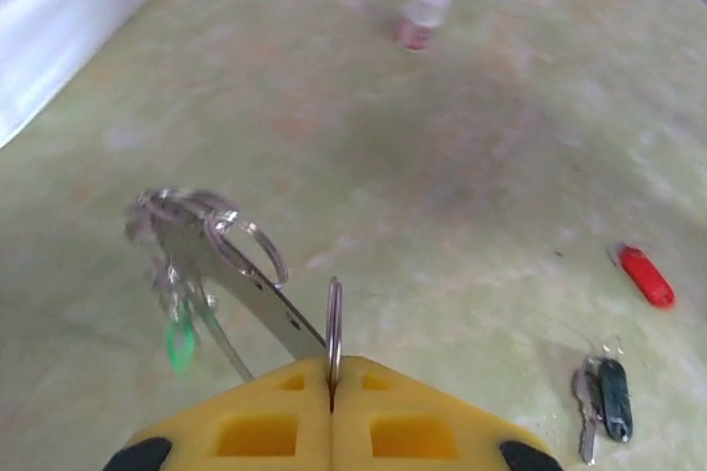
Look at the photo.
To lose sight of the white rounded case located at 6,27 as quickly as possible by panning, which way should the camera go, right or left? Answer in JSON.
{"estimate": "right"}
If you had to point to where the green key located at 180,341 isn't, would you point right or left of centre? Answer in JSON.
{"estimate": "right"}
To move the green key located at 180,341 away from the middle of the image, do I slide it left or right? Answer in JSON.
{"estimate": "left"}
